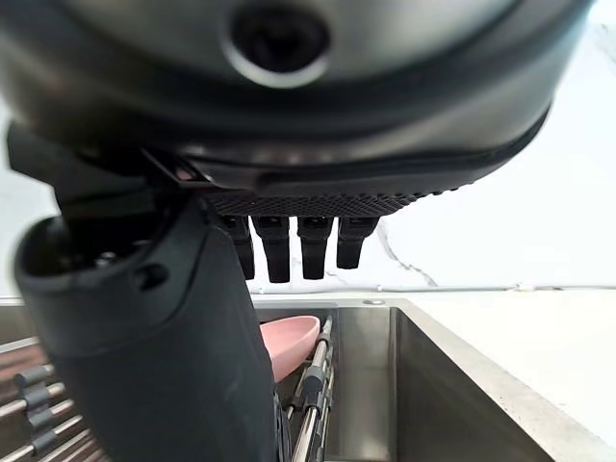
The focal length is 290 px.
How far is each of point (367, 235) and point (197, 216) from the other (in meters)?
0.108

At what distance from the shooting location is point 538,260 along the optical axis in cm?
44.8

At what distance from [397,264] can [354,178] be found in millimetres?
462

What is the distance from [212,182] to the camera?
61 millimetres

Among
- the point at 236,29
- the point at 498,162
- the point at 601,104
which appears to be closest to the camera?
the point at 236,29

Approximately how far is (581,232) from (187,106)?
1.897 ft

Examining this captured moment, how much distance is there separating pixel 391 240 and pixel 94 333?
19.20 inches

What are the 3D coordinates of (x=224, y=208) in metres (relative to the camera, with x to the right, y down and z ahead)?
(-0.021, -0.009, 0.075)

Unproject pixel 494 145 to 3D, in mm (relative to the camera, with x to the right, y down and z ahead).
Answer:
(40, -21, 62)

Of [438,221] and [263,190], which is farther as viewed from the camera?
[438,221]

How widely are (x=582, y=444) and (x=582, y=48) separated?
596mm

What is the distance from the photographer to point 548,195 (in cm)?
43.9

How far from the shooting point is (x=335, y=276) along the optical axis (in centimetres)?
51.4

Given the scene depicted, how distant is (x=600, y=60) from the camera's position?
411 millimetres

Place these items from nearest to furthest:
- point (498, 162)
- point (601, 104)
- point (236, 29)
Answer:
point (236, 29) < point (498, 162) < point (601, 104)

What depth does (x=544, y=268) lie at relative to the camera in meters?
0.447

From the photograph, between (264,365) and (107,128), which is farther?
(264,365)

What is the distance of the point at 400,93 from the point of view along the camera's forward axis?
4.8 cm

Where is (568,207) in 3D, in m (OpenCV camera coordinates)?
(0.393, -0.053, 0.434)

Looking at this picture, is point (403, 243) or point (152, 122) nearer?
point (152, 122)

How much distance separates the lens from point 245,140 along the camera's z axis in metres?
0.051

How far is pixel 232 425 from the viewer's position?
2.40 inches
